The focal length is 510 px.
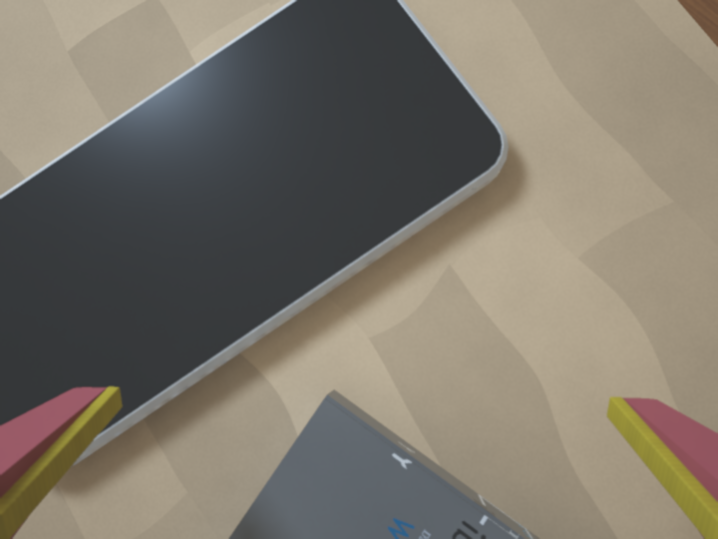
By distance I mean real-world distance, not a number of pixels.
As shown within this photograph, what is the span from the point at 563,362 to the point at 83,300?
0.426 ft

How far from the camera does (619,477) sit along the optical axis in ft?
0.42

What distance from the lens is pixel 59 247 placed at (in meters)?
0.14

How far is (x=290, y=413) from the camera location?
0.14m

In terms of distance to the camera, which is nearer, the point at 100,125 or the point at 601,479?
the point at 601,479

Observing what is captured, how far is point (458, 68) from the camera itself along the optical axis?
0.482ft

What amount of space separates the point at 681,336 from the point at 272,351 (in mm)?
108

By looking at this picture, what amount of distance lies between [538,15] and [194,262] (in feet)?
0.40

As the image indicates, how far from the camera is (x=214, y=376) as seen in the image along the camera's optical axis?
14.0 cm

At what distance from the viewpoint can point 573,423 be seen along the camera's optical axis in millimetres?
131

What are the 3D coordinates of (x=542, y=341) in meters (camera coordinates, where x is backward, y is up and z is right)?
(-0.134, -0.019, 0.049)

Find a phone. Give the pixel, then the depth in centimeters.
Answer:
(232, 204), 13.8 centimeters

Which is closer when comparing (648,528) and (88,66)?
(648,528)

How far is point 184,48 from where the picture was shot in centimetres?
15.5

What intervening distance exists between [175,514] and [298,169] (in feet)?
0.32

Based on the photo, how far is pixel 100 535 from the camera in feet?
0.45

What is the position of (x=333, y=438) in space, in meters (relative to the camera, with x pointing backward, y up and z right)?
(-0.121, -0.040, -0.006)
